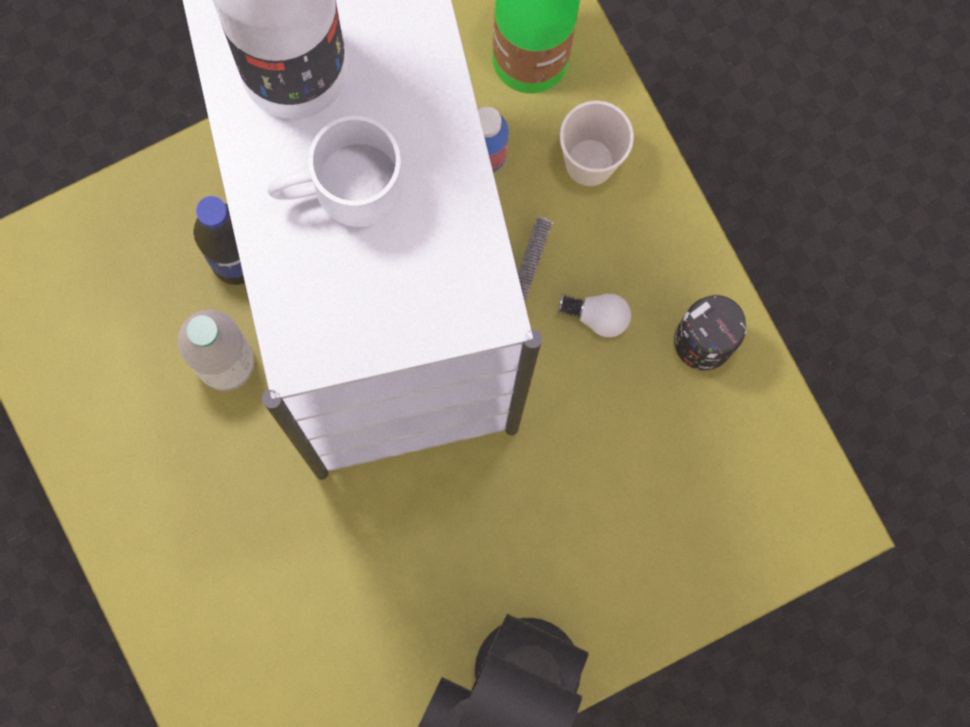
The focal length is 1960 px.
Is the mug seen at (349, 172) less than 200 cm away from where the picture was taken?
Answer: yes
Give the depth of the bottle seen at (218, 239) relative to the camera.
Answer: 201 cm
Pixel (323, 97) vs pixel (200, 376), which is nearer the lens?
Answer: pixel (323, 97)
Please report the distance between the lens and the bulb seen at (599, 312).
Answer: 213 cm
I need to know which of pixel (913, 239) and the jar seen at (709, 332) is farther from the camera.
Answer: pixel (913, 239)
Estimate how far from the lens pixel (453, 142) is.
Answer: 159 cm
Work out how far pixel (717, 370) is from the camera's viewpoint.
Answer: 217 cm
